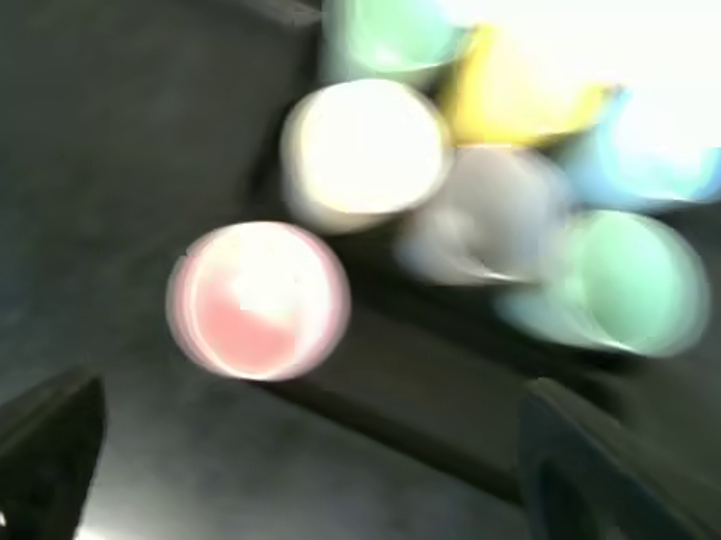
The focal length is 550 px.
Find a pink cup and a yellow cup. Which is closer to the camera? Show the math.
Pink cup: pixel (258, 300), depth ≈ 28.2 cm
Yellow cup: pixel (522, 100), depth ≈ 33.0 cm
Comparison: 28.2 < 33.0
Closer: pink cup
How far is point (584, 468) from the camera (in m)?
0.073
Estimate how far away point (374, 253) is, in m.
0.359
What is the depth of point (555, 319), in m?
0.319
